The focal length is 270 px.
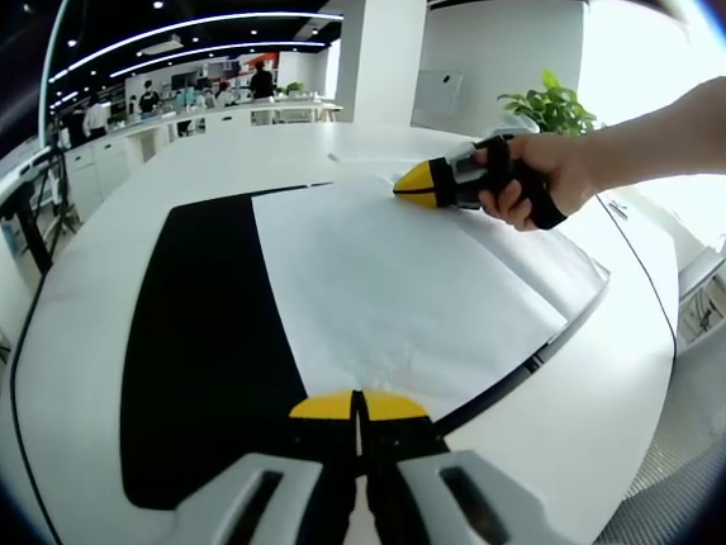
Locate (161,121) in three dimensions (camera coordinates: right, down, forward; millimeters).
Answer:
(-1871, -1406, 1652)

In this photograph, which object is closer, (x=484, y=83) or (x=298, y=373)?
(x=298, y=373)

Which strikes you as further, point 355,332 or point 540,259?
point 540,259

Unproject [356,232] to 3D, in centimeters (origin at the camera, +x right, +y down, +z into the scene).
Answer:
(-0.6, -3.6, 24.1)

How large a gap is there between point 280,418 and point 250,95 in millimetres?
4901

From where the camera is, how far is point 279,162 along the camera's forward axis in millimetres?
424

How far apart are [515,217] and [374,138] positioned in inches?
22.32

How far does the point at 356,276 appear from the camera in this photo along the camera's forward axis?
0.192 meters

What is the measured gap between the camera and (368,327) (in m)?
0.157

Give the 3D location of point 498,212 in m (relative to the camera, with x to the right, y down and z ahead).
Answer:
(0.139, -0.061, 0.244)

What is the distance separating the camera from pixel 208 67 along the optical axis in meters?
3.013

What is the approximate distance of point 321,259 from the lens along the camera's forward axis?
0.206 metres

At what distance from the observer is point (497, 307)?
0.573ft

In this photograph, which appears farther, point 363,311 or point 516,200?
point 516,200

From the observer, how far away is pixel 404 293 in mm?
182

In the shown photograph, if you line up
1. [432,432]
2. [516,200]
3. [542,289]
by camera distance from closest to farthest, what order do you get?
[432,432]
[542,289]
[516,200]

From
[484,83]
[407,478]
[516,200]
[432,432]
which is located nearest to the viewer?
[407,478]

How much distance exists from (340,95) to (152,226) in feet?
10.104

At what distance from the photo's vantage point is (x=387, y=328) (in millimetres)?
157

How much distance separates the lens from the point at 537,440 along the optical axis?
0.101 meters

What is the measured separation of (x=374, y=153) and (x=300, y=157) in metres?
0.156
